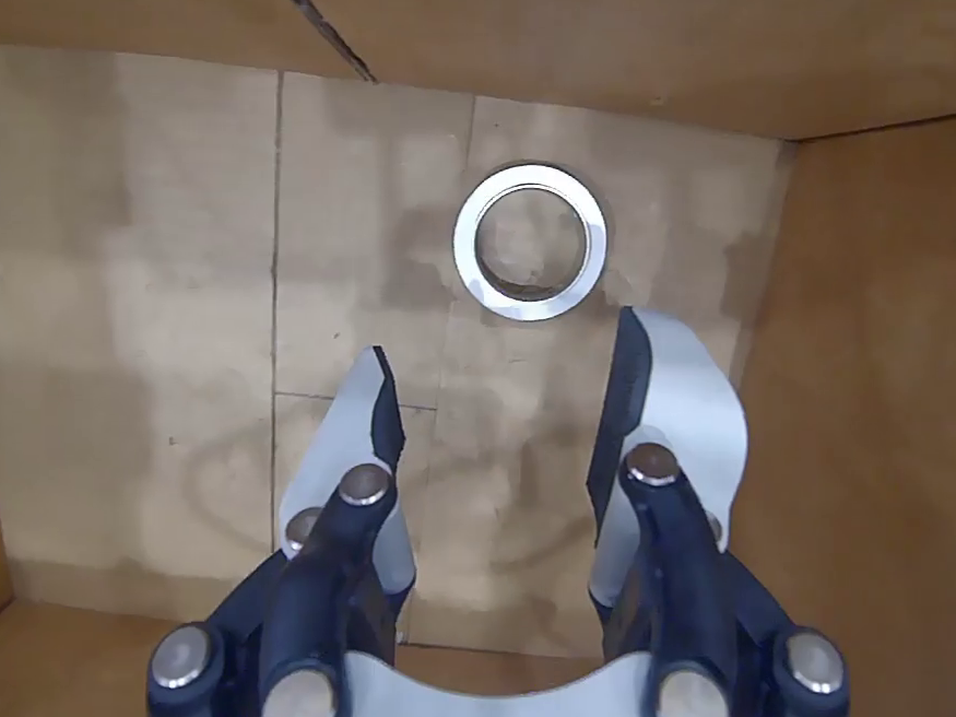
1. Tell me the width of the silver flanged metal disc at [515, 179] in the real world. Give it in mm.
54
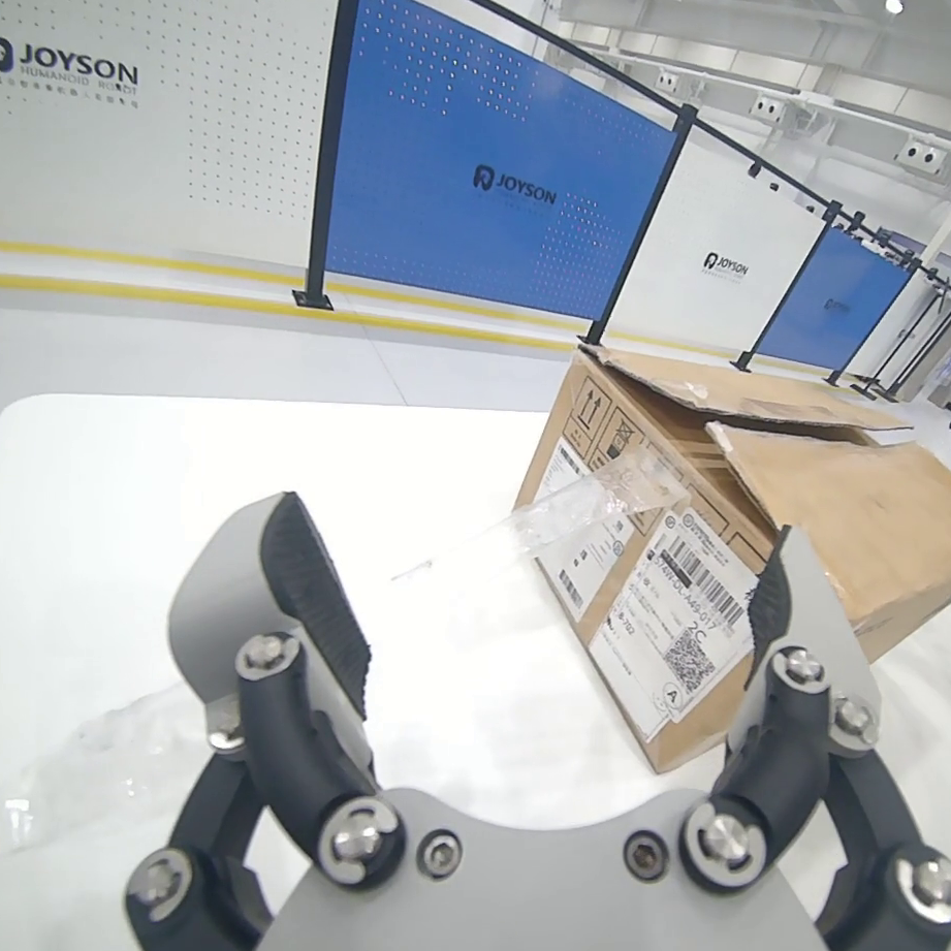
2. Tell me the width of the white label at [676, 631] in the real world. Give it in mm.
79
